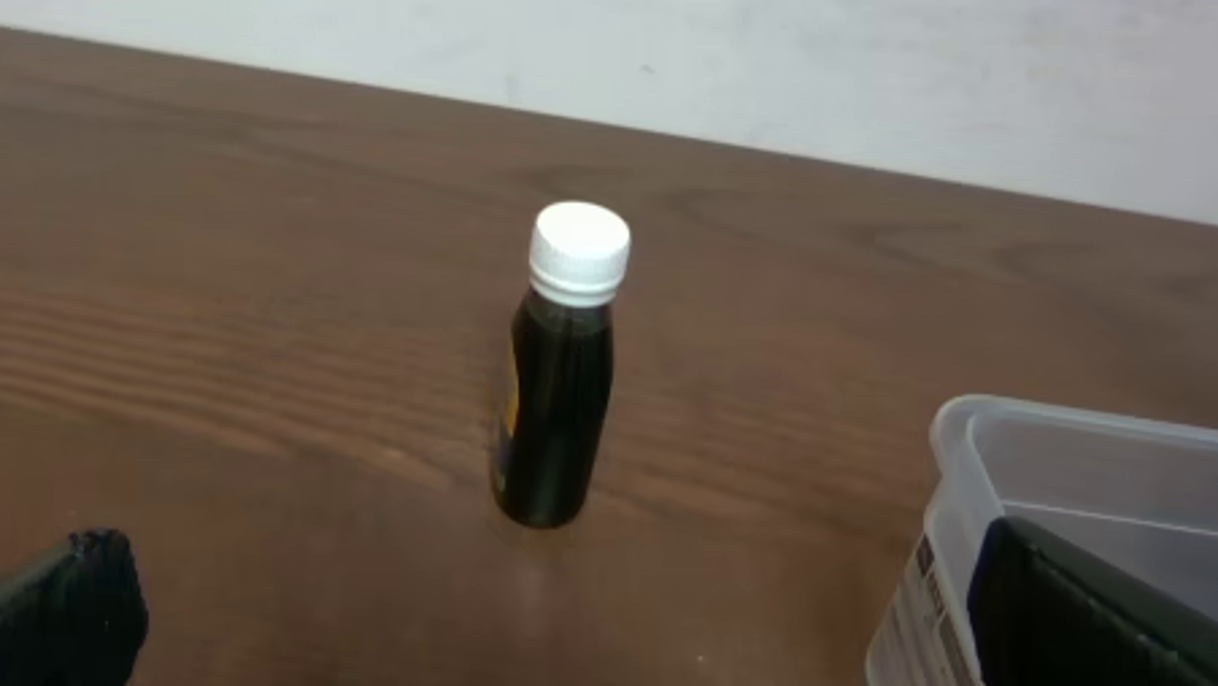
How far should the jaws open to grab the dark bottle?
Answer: 33 millimetres
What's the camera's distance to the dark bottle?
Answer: 259 millimetres
